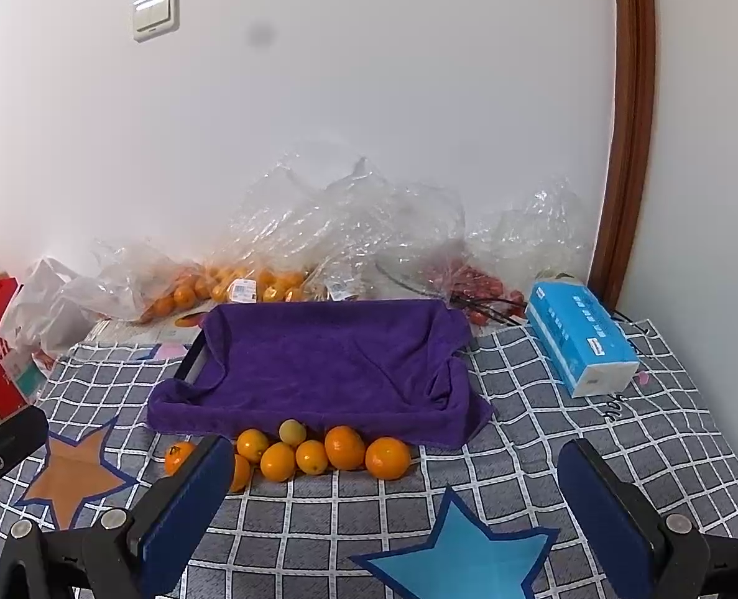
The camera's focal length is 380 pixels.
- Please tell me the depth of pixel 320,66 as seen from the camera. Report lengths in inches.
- 20.2 inches.
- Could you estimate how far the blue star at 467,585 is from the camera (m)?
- 0.223 meters.
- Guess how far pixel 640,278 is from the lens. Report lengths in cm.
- 56.2 centimeters.
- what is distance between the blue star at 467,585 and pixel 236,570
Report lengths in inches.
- 7.2 inches.
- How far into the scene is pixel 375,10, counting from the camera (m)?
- 0.465 meters.
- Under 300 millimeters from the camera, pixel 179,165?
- Nope.
